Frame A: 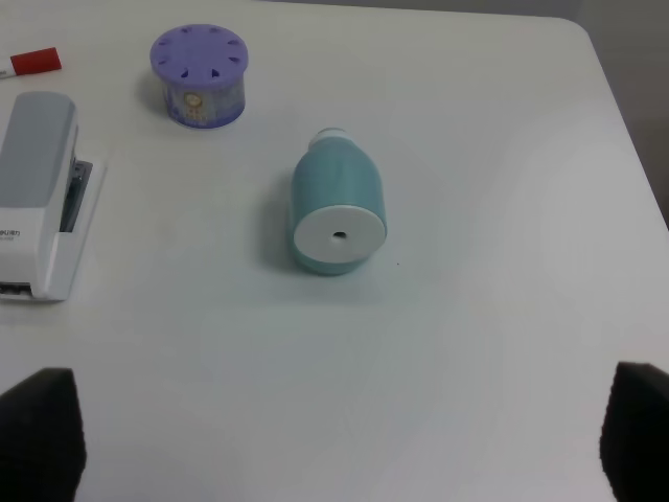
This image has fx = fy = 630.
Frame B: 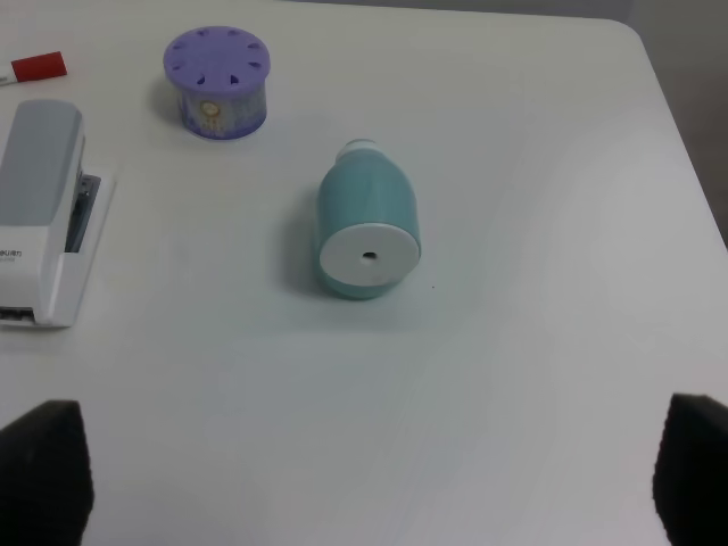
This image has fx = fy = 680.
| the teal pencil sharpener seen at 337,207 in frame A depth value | 37.1 centimetres. |
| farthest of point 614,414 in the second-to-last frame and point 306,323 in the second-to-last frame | Point 306,323 in the second-to-last frame. |
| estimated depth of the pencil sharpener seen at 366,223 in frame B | 37.1 centimetres. |
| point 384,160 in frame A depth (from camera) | 52.0 centimetres. |
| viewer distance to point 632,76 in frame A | 77.0 centimetres. |
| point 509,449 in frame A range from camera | 37.7 centimetres. |
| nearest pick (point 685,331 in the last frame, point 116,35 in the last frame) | Point 685,331 in the last frame. |
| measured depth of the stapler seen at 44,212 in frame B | 39.0 centimetres. |
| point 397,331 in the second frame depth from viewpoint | 43.3 centimetres. |
